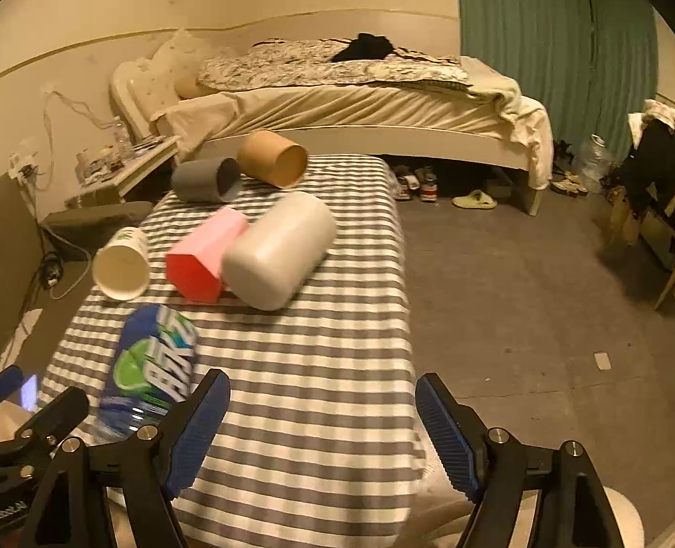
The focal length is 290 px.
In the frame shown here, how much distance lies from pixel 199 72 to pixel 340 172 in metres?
1.505

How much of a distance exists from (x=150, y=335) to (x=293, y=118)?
1225mm

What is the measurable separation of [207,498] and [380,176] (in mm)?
467

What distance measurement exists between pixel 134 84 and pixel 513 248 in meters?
1.993

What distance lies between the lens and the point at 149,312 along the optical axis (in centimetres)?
18.1

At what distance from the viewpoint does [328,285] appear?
0.280 metres

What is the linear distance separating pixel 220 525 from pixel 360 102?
132.2 centimetres

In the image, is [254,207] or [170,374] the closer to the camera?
[170,374]

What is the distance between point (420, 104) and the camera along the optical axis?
1063 mm

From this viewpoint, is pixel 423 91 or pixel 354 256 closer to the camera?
pixel 354 256

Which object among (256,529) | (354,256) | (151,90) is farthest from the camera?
(151,90)

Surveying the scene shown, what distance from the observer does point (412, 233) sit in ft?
3.916

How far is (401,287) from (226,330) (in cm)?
16.7

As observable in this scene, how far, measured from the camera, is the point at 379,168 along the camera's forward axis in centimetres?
47.8

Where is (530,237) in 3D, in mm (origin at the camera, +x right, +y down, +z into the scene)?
(918, -189, 1167)

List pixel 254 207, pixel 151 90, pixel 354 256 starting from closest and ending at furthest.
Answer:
1. pixel 354 256
2. pixel 254 207
3. pixel 151 90

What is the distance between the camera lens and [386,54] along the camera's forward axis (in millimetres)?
1419

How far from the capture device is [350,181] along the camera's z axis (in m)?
0.441

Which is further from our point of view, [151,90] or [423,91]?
[151,90]

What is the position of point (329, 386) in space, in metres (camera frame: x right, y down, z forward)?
(-0.005, 0.083, 0.204)

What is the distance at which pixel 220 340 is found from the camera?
238mm

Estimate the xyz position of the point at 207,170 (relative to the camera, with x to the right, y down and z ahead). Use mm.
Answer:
(-188, -154, 379)

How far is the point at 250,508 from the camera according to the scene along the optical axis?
0.136 m
